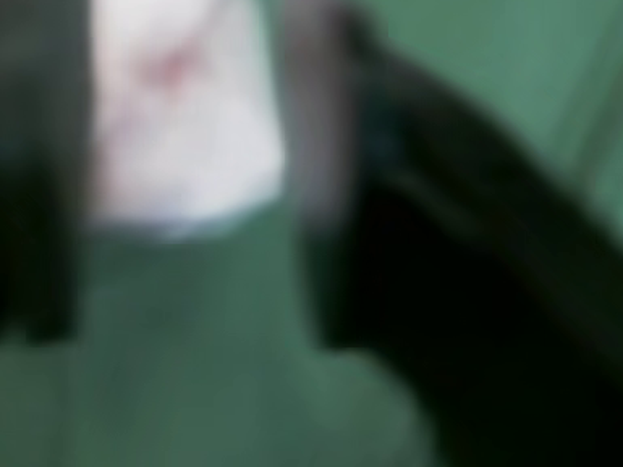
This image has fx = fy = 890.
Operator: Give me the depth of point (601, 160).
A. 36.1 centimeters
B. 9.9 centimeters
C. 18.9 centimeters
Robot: C.
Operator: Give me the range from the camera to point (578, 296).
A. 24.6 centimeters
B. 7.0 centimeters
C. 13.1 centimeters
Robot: B.
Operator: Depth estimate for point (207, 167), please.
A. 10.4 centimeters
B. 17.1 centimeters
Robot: B.
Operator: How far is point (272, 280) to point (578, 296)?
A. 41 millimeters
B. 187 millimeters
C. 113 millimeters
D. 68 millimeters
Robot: C.
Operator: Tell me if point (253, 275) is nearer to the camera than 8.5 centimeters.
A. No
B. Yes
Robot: A.
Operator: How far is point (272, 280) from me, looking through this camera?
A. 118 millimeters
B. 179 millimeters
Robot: B.
